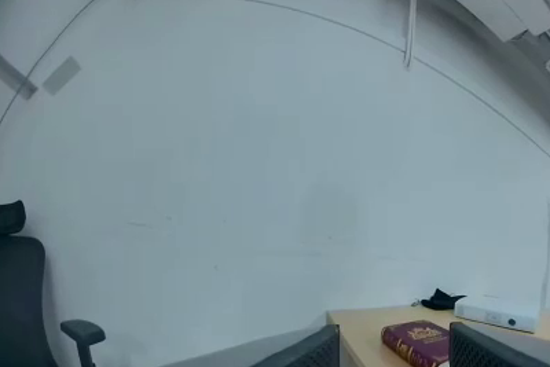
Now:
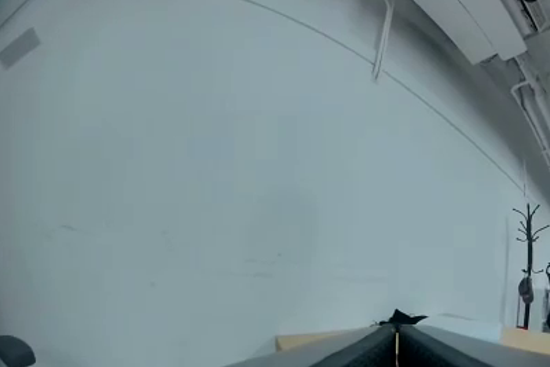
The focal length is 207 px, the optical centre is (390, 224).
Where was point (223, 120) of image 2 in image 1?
[270, 118]
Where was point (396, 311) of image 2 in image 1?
[437, 290]
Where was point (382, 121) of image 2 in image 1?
[418, 107]
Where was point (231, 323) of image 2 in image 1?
[287, 299]
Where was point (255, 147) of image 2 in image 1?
[301, 141]
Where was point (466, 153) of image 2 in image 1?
[504, 133]
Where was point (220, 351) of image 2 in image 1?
[276, 324]
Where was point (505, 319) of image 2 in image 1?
[546, 303]
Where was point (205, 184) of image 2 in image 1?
[259, 177]
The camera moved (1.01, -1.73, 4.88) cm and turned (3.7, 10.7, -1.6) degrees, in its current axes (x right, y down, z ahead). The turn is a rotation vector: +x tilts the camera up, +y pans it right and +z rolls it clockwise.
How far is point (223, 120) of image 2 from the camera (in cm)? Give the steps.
Same point in image 1: (270, 118)
Lens distortion: too large to triangulate
Depth: about 55.7 cm
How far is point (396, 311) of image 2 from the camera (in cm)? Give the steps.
Same point in image 1: (437, 290)
Lens distortion: small
Corrected for the turn = (437, 290) rotated by (-3.7, -10.7, 1.6) degrees = (396, 304)
Parallax in y = 304 - 311 = -7 px, too small to triangulate
Depth: about 98.0 cm
